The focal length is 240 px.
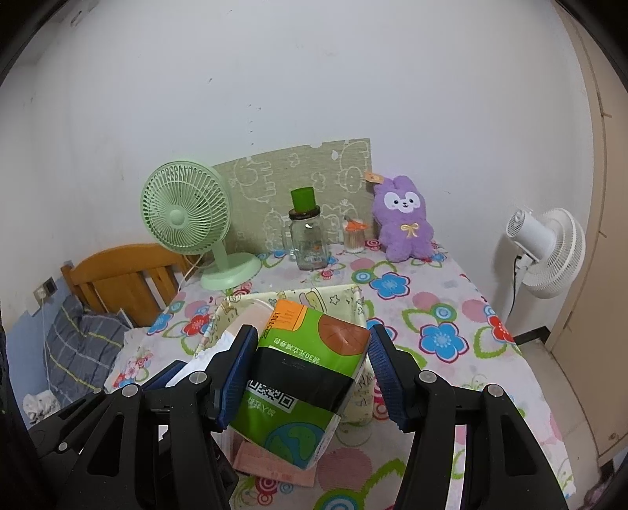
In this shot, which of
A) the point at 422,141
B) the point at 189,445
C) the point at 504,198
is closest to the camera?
the point at 189,445

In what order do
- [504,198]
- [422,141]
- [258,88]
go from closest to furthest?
[258,88] < [422,141] < [504,198]

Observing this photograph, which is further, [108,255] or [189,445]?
[108,255]

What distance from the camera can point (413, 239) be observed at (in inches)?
19.98

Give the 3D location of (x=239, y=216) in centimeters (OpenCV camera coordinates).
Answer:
(-20.7, -14.8, 65.7)

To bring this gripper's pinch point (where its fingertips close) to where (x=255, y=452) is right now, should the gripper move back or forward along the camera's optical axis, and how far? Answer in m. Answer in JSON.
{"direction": "forward", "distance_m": 0.080}

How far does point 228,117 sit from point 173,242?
35.6 cm

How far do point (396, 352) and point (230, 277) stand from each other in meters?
0.527

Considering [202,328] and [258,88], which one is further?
[258,88]

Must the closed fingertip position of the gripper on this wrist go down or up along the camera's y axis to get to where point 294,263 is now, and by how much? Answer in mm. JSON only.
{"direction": "up", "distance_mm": 49}

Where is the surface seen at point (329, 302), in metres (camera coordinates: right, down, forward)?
(0.024, 0.045, 0.324)

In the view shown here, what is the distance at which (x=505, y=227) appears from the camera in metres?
0.616

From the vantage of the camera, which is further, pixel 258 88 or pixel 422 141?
pixel 422 141

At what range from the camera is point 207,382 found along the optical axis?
71 mm

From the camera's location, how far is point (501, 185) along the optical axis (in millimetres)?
552

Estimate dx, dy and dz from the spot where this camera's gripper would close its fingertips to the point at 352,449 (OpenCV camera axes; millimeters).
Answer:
(43, 161, 78)

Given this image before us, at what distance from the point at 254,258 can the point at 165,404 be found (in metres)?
0.586

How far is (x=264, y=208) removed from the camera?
64.3cm

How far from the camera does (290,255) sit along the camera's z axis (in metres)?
0.654

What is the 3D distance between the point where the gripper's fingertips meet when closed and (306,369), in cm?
3.5

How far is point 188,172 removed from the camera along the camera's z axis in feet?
1.288

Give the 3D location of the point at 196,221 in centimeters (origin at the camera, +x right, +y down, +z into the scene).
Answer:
(-22.8, -9.3, 43.1)

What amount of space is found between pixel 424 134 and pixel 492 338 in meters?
0.516

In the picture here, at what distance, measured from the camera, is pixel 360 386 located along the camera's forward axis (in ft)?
0.630

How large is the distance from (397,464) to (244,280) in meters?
0.499

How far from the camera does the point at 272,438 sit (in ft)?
0.262

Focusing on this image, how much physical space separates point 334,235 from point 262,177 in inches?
10.08
